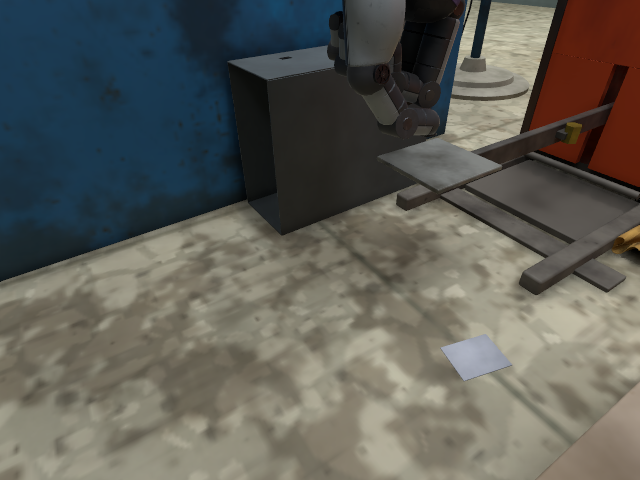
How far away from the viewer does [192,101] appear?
578mm

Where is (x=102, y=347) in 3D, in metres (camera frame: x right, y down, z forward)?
(-0.248, 0.123, 0.455)

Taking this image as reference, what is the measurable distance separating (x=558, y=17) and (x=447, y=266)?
0.462 m

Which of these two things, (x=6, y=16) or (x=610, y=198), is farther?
(x=610, y=198)

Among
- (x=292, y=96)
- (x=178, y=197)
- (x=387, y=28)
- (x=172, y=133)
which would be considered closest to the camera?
(x=387, y=28)

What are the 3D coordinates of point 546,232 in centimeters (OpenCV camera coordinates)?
(35.1, -1.2, 61.9)

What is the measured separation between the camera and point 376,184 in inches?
27.14

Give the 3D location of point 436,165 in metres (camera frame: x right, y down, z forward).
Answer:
(0.137, -0.087, 0.469)

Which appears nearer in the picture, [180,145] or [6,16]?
[6,16]

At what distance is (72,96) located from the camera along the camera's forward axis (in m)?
0.493

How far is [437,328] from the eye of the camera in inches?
18.44

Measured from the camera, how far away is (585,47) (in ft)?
2.084

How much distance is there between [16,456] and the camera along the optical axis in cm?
35.9

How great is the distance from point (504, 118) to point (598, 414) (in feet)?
2.708

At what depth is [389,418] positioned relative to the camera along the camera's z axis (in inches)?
14.99

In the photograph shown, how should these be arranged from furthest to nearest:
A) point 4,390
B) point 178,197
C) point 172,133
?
point 178,197, point 172,133, point 4,390

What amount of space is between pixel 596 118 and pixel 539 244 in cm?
23.6

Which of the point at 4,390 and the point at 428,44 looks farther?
the point at 4,390

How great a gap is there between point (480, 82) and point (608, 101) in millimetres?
351

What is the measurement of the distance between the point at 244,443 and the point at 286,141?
0.368 metres

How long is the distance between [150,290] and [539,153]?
0.730 metres

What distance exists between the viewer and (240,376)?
0.421m

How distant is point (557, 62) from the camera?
2.224 ft
